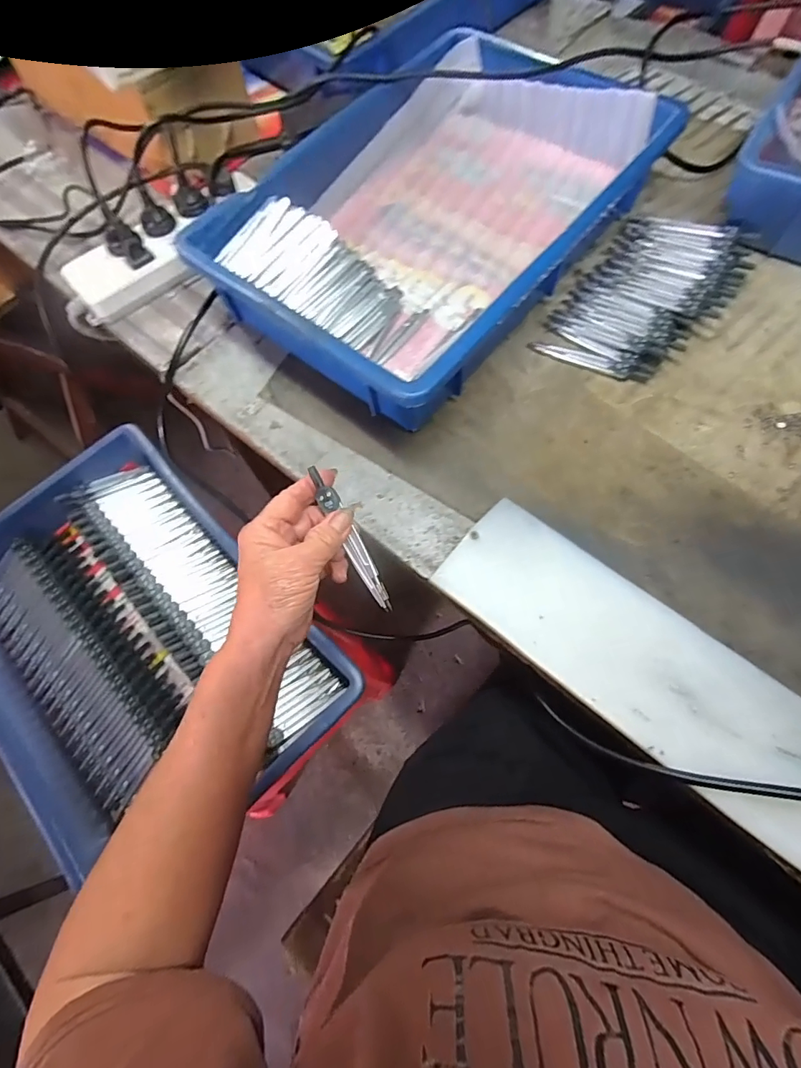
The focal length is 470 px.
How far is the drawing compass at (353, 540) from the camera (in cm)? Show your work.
Endpoints: (309, 467), (391, 609)
Physical span ≈ 11.5 cm
Apparent span = sqrt((391 - 309)^2 + (609 - 467)^2) = 164 px
Depth = focal length * physical span / apparent span = 470 * 11.5 / 164 = 33.0 cm
